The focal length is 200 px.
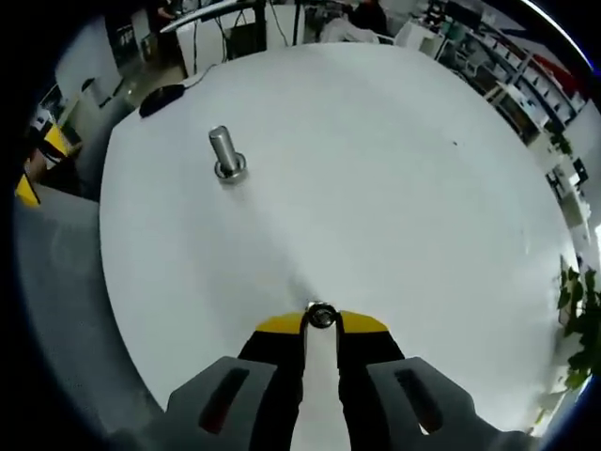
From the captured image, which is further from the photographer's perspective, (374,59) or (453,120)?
(374,59)

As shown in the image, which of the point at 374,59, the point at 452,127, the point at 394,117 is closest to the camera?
the point at 394,117

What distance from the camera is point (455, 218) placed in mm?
212

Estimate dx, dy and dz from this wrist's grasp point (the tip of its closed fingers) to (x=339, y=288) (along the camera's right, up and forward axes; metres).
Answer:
(0.013, -0.002, 0.045)

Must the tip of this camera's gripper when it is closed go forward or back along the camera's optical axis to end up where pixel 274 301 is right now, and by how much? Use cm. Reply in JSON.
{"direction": "forward", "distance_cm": 3.7}

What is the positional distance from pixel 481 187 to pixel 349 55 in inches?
17.58

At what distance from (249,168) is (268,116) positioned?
10.0 centimetres

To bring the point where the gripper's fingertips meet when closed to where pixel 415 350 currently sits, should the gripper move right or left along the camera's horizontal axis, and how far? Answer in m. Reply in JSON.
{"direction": "right", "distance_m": 0.092}

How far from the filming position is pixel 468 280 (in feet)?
0.597

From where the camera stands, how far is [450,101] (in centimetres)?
34.7

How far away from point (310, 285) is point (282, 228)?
0.196 feet

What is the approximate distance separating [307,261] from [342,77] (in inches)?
14.19

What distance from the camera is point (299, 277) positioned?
0.174m

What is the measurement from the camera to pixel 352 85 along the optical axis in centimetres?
30.5

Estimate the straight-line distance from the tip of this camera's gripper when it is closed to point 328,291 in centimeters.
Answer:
4.4

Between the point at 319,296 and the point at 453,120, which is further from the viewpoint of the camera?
the point at 453,120

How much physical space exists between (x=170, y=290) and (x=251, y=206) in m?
0.125

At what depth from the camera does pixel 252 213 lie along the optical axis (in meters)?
0.193

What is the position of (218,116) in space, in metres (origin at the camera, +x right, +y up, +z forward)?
(-0.145, 0.166, 0.248)

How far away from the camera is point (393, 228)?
0.653 ft

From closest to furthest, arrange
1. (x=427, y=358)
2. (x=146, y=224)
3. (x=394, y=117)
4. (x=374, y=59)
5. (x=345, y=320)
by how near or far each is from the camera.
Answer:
(x=345, y=320)
(x=427, y=358)
(x=146, y=224)
(x=394, y=117)
(x=374, y=59)

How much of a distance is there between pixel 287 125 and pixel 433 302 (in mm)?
280

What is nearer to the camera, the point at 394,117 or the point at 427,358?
the point at 427,358

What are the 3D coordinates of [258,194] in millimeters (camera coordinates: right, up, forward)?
(-57, 32, 202)

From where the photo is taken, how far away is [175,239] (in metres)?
0.176

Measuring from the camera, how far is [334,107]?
26.8cm

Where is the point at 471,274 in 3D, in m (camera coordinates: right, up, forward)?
(0.199, -0.062, 0.185)
